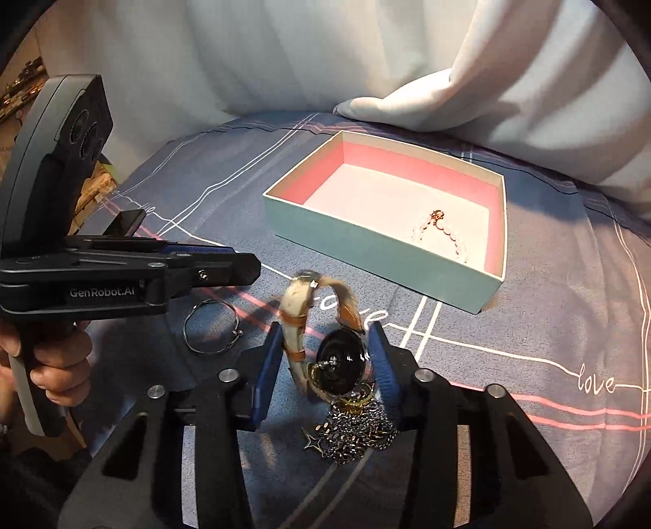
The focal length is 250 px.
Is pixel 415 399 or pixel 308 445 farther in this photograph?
pixel 308 445

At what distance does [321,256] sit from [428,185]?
162mm

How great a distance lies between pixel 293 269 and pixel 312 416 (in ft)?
0.390

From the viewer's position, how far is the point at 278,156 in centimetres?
37.0

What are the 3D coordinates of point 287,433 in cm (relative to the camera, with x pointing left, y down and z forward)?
(2.3, 10.6, 12.9)

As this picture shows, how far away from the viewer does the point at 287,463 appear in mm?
114

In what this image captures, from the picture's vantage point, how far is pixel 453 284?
0.162m

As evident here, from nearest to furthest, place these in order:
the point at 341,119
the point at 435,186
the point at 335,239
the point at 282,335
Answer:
the point at 282,335
the point at 335,239
the point at 435,186
the point at 341,119

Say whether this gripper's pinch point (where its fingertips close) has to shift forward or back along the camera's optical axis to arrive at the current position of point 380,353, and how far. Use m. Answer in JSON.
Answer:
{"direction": "back", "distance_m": 0.037}

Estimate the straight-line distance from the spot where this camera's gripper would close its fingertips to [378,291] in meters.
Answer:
0.078

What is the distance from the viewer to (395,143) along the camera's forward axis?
0.834 ft

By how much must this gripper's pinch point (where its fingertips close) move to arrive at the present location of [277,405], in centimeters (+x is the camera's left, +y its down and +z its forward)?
(3.1, 5.5, 1.2)

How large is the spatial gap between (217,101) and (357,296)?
25.05 inches

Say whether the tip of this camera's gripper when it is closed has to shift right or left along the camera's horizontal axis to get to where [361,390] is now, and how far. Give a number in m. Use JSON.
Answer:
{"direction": "right", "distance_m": 0.022}

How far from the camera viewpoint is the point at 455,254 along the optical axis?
0.685ft

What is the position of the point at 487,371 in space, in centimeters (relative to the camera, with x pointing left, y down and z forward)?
(-11.4, 7.6, 13.6)

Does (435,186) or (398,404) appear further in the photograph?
(435,186)

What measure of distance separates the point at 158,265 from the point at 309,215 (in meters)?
0.128

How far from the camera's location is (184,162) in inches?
17.10

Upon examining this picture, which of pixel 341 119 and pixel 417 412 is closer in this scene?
pixel 417 412

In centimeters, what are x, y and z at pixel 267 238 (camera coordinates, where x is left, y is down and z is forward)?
(5.5, -2.4, 24.0)

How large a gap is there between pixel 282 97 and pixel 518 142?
473 millimetres

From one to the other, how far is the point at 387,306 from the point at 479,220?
0.498 ft

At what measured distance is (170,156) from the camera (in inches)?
19.02

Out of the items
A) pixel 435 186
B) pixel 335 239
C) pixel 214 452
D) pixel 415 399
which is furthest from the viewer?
pixel 435 186

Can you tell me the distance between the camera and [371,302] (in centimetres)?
18.7

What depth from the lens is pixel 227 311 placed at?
190mm
